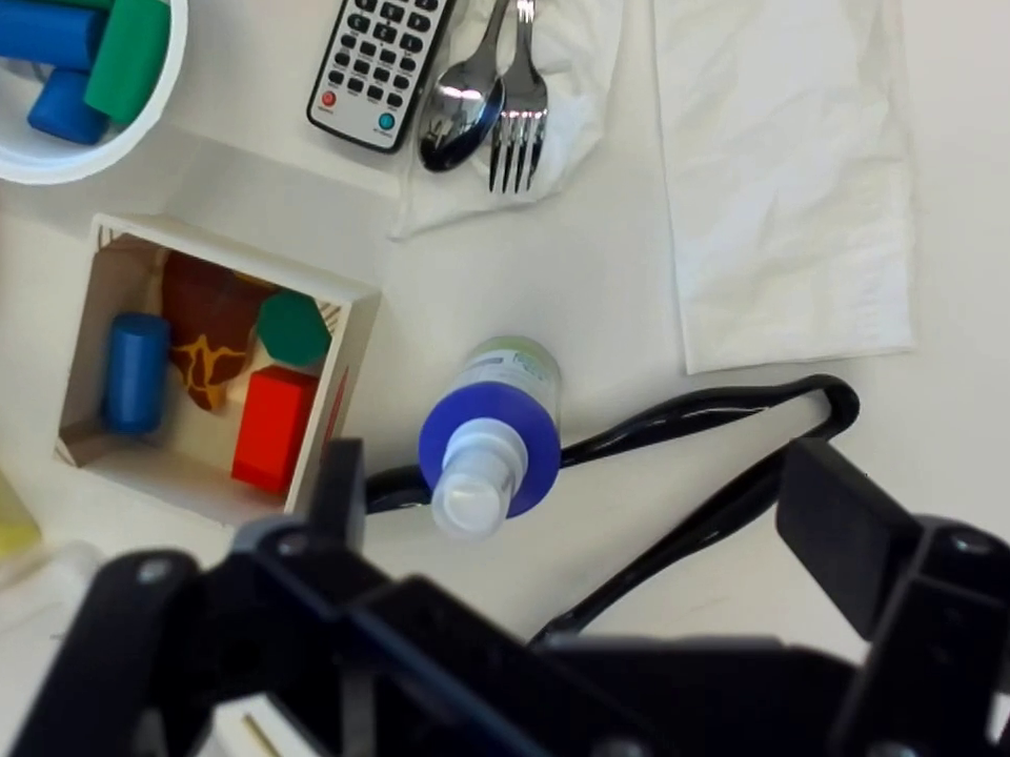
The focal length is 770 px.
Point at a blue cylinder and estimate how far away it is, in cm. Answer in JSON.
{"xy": [137, 372], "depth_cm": 40.8}
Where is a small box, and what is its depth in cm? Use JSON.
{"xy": [219, 256], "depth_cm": 36.3}
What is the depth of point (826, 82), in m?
0.359
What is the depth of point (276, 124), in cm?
40.7
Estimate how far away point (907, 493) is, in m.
0.390
